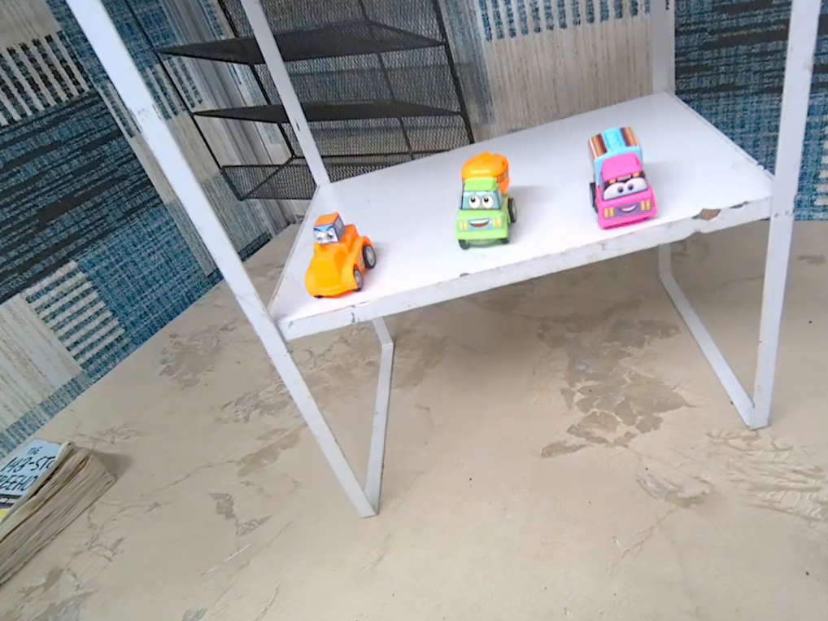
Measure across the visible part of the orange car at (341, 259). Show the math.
Physical size ≈ 4.0 cm
Edge pixels: (336, 295), (347, 225)
Size in pixels = √((347 − 336)² + (295 − 225)²) = 71 px
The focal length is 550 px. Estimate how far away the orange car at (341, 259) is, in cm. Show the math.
Depth = focal length × physical size ÷ size in pixels = 550 × 4.0 ÷ 71 = 31.0 cm
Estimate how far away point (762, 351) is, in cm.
33.9
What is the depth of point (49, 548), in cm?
46.3
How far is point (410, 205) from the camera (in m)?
0.382
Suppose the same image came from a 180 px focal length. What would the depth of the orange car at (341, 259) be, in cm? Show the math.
Depth = focal length × physical size ÷ size in pixels = 180 × 4.0 ÷ 71 = 10.1 cm
